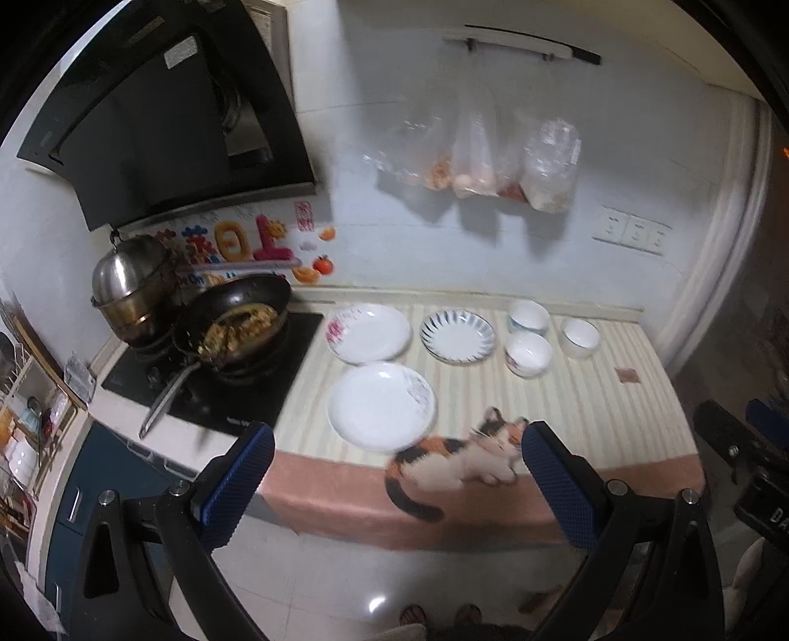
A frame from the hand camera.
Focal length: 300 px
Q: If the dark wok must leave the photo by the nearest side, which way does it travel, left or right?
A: left
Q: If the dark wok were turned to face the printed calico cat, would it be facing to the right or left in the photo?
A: right
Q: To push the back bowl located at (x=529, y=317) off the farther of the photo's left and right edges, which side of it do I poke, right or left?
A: right
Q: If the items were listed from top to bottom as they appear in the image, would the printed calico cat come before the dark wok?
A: no
